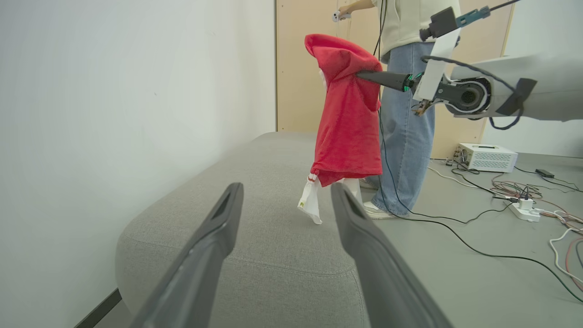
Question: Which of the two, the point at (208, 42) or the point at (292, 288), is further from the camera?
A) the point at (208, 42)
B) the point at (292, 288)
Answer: A

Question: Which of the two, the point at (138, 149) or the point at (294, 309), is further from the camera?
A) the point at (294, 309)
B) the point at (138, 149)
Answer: B

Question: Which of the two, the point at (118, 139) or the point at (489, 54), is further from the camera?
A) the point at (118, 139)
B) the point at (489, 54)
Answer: B

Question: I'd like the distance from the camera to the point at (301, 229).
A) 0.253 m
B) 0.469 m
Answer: B

